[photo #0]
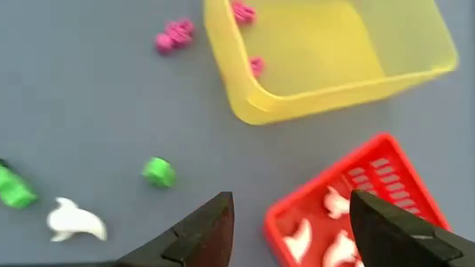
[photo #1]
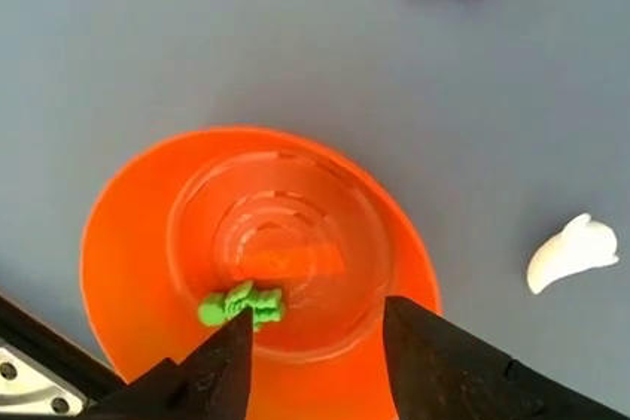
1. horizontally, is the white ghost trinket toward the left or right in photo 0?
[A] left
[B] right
[A]
